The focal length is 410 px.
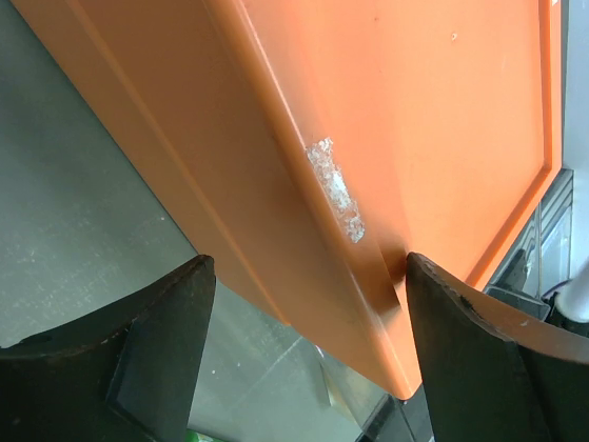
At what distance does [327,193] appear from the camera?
0.100m

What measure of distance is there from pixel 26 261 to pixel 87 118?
73 millimetres

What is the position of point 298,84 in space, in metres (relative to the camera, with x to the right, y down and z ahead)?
(0.001, -0.029, 0.087)

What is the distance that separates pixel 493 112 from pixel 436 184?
0.150 ft

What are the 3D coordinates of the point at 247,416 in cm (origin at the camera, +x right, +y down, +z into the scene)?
(-3.7, 15.2, 32.3)

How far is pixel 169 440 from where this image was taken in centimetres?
10.5

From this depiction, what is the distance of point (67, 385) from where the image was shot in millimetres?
63

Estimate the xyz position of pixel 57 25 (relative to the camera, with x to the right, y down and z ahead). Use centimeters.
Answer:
(-8.1, -6.7, 14.0)

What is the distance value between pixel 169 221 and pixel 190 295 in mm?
124

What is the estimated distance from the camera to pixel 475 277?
0.611ft

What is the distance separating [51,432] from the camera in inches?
2.48

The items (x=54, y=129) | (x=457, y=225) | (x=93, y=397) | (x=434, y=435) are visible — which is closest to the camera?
(x=93, y=397)

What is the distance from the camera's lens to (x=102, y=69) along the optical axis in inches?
5.42

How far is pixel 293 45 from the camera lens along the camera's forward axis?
8.4 cm

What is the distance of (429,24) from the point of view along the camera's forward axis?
0.118m

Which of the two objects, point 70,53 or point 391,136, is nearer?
point 391,136

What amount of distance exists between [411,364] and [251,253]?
74 mm

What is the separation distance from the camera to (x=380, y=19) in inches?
4.08

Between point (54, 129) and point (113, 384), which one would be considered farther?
point (54, 129)

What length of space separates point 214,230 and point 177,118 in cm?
6.5

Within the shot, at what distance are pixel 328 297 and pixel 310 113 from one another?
2.62 inches

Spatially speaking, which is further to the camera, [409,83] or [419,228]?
[419,228]

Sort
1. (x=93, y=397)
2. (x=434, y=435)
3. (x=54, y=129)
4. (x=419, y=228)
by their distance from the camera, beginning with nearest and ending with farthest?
(x=93, y=397), (x=434, y=435), (x=419, y=228), (x=54, y=129)
